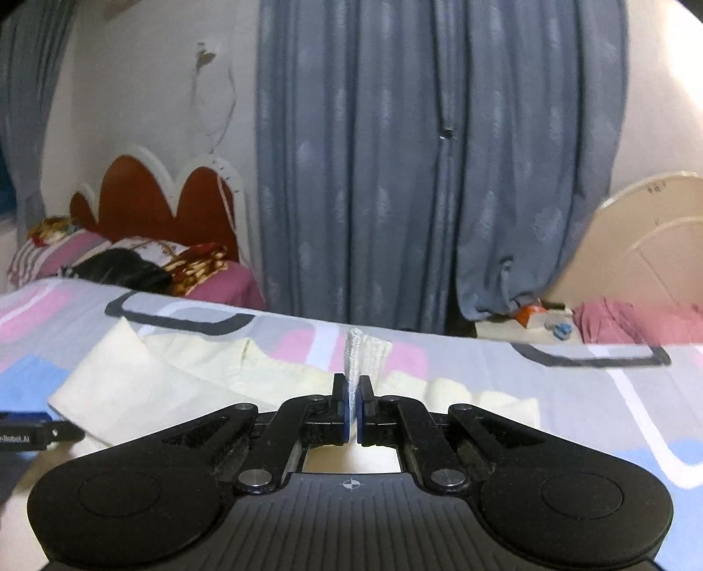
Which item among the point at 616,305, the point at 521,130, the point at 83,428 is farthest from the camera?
the point at 616,305

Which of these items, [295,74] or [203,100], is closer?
[295,74]

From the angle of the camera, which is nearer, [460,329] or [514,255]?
[514,255]

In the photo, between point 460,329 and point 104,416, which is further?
point 460,329

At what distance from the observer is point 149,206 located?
128.3 centimetres

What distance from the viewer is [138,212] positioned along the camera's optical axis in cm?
130.7

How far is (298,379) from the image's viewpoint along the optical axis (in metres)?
0.301

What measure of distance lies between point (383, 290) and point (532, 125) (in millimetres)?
809

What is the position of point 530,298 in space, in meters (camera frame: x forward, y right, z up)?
(1.029, 0.633, 0.032)

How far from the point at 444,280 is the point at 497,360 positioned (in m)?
0.870

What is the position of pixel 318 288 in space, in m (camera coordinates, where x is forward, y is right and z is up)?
(1.226, -0.111, 0.068)

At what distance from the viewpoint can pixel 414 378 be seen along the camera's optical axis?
299 mm

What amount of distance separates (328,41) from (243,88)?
413 mm

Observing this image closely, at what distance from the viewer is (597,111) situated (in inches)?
27.41

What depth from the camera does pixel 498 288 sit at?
104.5cm

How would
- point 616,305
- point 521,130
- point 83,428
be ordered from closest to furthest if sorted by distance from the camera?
point 83,428
point 521,130
point 616,305

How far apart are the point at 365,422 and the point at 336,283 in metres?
1.136

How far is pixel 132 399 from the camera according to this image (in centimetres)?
26.0

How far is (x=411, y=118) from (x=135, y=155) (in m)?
1.278

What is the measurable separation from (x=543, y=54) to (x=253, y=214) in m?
1.239

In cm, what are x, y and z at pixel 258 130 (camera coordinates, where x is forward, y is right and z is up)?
(102.7, -32.1, 63.0)

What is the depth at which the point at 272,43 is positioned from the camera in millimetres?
872

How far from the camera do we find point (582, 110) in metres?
0.737
